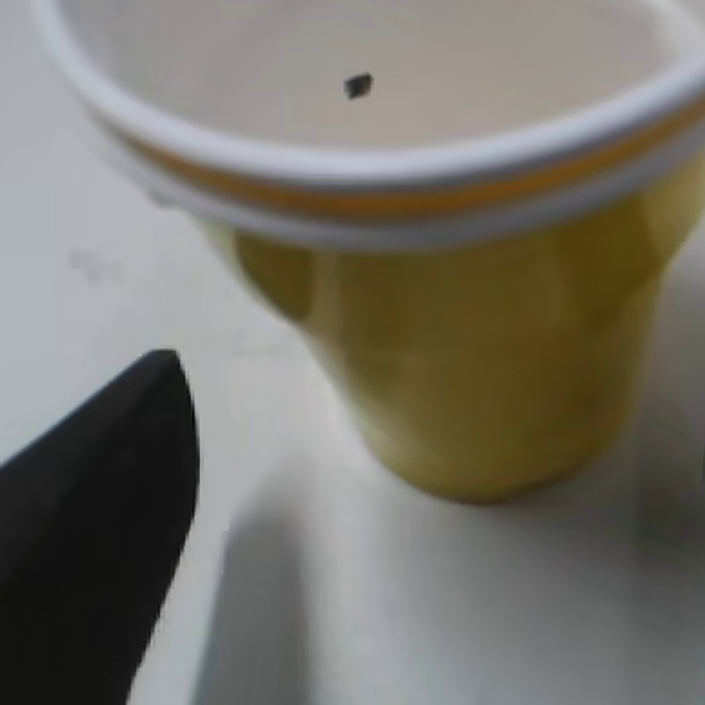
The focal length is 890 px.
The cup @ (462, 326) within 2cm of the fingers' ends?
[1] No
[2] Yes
1
